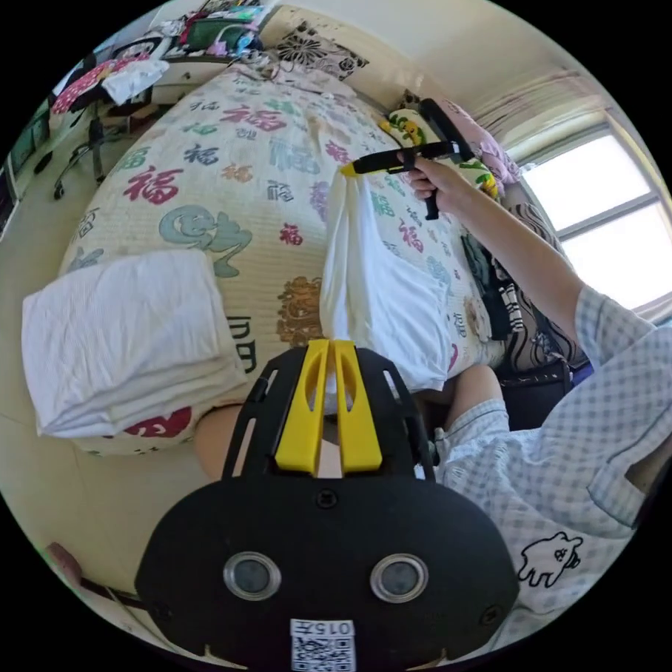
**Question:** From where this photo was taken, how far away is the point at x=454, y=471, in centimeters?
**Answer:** Roughly 37.1 cm.

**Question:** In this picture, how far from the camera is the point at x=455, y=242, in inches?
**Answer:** It's about 34.6 in away.

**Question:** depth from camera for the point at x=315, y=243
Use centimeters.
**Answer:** Maybe 39.9 cm.

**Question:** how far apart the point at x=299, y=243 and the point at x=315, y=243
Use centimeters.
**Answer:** That's roughly 3.7 cm.

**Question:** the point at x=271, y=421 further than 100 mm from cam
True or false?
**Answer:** false

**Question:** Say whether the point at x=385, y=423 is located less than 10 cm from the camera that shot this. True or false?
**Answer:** true

